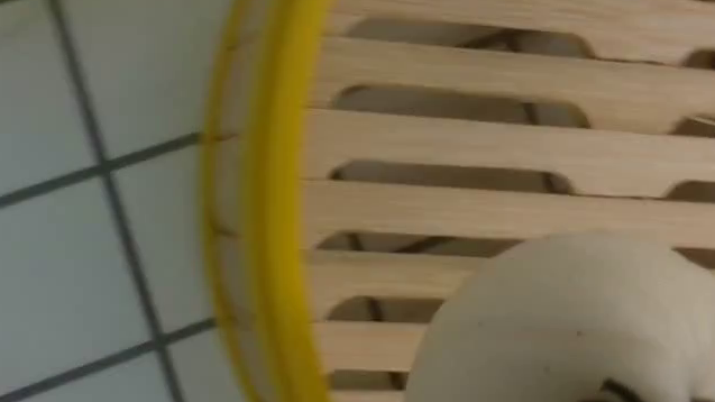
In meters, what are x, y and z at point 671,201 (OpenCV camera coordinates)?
(0.064, 0.000, 0.218)

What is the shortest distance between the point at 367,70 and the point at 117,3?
2.32 inches

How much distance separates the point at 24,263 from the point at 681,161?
0.14 meters

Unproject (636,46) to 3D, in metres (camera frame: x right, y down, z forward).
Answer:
(0.057, -0.032, 0.219)

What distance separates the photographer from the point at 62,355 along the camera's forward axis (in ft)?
0.70

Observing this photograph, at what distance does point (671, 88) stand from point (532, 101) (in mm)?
30

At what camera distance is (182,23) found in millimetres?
219

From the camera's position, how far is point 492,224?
204 mm

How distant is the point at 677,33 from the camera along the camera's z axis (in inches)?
8.72

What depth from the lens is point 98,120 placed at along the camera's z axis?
0.703 feet

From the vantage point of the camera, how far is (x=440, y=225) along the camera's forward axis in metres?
0.20

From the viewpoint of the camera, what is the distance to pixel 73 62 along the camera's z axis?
0.21 m

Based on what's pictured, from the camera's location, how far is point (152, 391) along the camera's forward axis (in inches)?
8.60

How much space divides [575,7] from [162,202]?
95 mm

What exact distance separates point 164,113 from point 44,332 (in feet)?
0.18

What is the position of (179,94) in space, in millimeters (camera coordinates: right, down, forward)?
(-39, -23, 219)

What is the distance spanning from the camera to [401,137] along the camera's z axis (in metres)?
0.20
